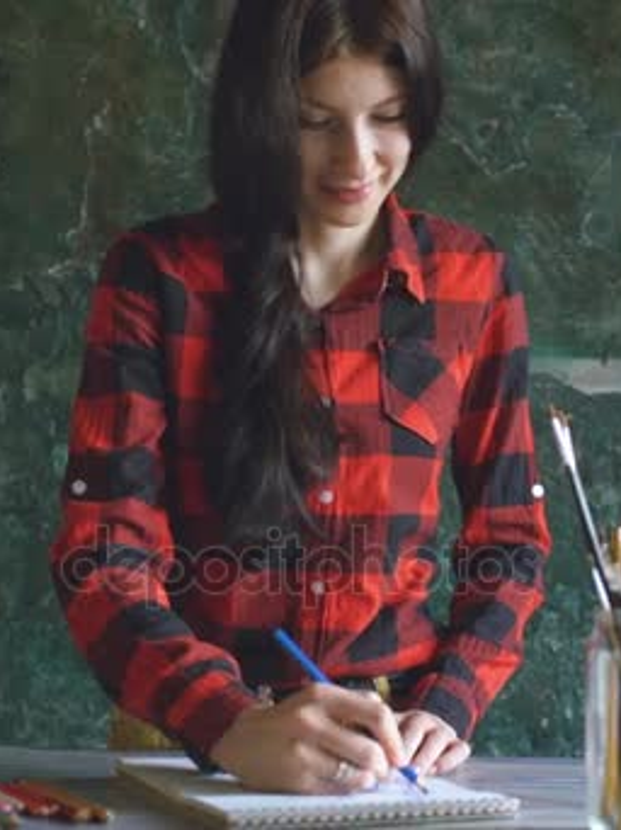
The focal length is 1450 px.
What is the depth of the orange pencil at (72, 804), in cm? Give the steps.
Edges: (22, 782), (111, 818)
True size across the view ≈ 8.0 cm
Size in the image = √((111 - 22)² + (818 - 782)²) = 96 px
Depth = focal length · true size / size in the image = 1450 · 8.0 / 96 = 120.8 cm
